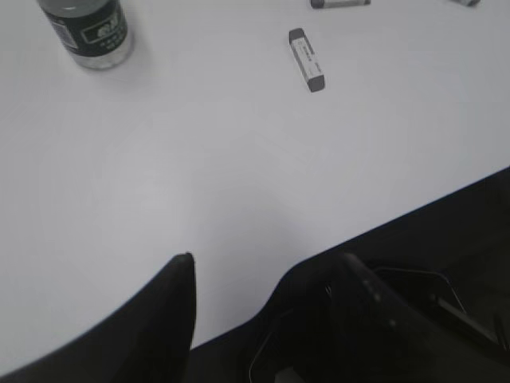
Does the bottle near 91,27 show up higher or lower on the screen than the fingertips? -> higher
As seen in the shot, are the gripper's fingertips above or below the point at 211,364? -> above
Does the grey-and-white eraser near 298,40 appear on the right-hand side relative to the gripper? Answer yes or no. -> yes
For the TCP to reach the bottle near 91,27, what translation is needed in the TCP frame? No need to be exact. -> 133mm to the left, 74mm up, 231mm forward
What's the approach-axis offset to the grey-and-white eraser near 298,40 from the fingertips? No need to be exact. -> 308mm
